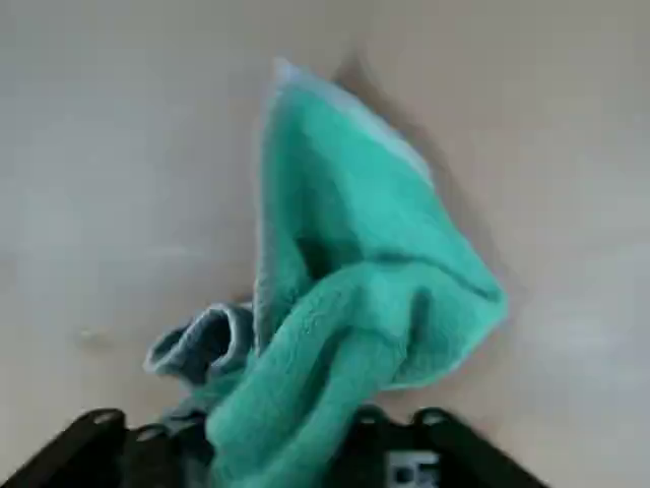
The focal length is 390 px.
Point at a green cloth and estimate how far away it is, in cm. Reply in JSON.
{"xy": [376, 297], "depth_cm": 10.5}
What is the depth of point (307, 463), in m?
0.087
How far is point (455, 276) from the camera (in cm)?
11.4
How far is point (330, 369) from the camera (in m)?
0.100
